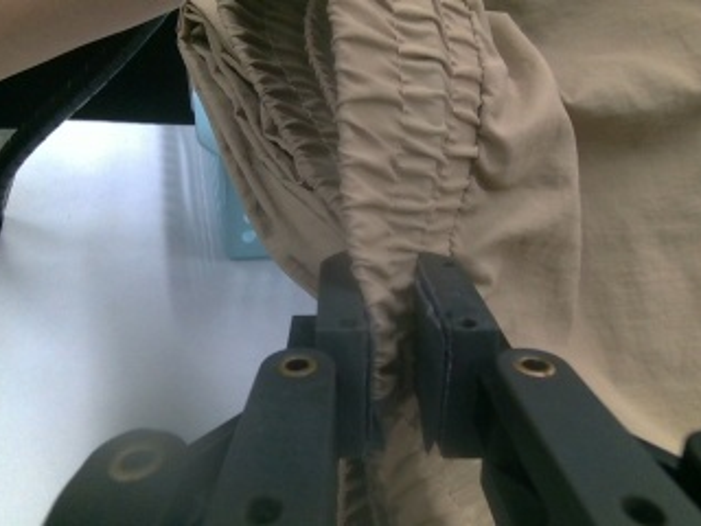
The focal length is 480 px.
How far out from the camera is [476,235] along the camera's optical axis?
0.12 meters

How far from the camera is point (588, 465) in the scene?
5.1cm

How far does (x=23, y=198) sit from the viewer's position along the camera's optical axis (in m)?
0.30

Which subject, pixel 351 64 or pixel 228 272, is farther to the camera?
pixel 228 272

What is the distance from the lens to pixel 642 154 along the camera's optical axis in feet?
0.61

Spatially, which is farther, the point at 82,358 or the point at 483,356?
the point at 82,358

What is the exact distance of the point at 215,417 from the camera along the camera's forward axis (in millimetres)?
230

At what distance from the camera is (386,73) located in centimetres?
9.5

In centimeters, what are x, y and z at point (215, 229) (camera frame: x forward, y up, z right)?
(31.5, 2.3, -9.0)

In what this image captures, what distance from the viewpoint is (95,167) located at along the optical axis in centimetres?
33.1

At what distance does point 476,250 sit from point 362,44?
0.05 meters

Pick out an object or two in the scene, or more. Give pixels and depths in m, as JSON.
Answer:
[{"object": "gathered elastic waistband", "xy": [406, 132], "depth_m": 0.095}]

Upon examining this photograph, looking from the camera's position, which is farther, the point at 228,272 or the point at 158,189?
the point at 158,189

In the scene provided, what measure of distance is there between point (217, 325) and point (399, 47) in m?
0.21

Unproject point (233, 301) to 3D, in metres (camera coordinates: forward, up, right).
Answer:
(0.279, -0.023, -0.069)

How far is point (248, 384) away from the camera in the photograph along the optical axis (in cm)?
24.5

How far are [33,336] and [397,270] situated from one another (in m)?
0.23

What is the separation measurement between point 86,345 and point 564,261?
0.743 feet
